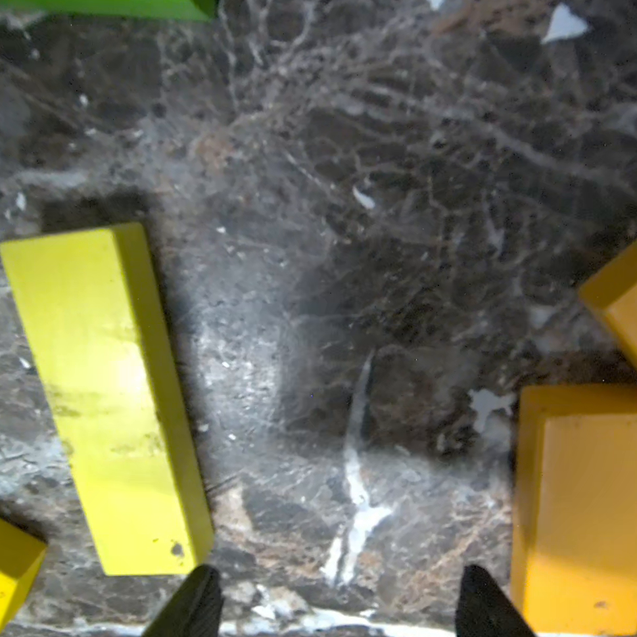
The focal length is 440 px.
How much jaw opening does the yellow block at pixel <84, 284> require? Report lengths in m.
0.031
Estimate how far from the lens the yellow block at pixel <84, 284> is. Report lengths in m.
0.099
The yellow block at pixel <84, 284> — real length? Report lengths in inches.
3.5
